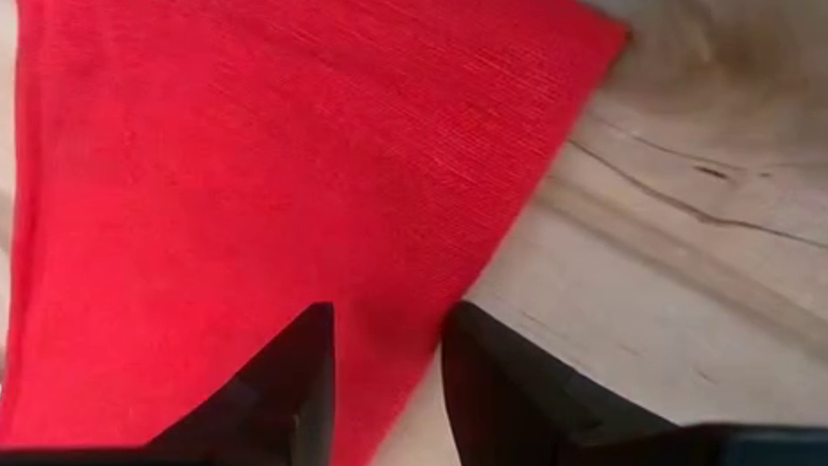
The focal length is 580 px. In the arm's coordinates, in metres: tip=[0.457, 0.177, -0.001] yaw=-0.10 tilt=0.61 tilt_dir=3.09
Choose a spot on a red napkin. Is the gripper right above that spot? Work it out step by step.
Red napkin: at (307, 82)
Going straight down, the gripper lands at: (402, 309)
Error right in the image ≈ -0.022 m
Error up in the image ≈ 0.042 m
Image right, in the arm's axes = (cos(yaw), sin(yaw)) = (cos(-0.10), sin(-0.10)) = (0.995, -0.100)
Image up, in the arm's axes = (-sin(yaw), cos(yaw)) = (0.100, 0.995)
Move = error right × image right + error up × image up = -0.022 × (0.995, -0.100) + 0.042 × (0.100, 0.995) = (-0.018, 0.044) m
New position = tip + move = (0.457, 0.177) + (-0.018, 0.044) = (0.439, 0.221) m
Distance to move = √((-0.018)² + 0.044²) = 0.048 m
Lined up (within 0.02 m)? 0.048 ≥ 0.02, so no
